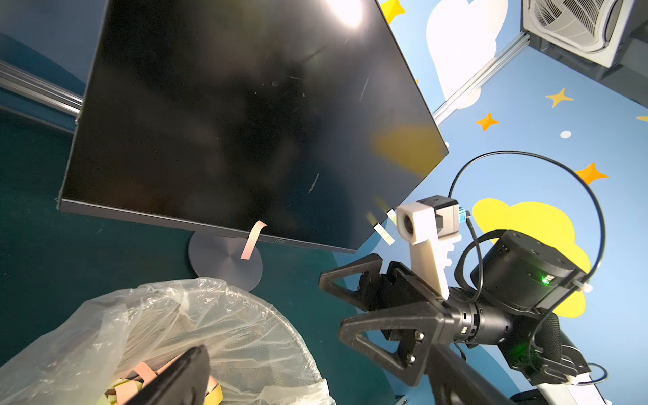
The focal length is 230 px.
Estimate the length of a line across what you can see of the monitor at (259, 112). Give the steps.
Actual size ≈ 54.1 cm
Edge pixels: (86, 90), (441, 136)
Size in pixels = √((441 − 86)² + (136 − 90)²) = 358 px
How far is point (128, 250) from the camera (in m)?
0.423
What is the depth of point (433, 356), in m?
0.087
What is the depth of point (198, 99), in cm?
23.0
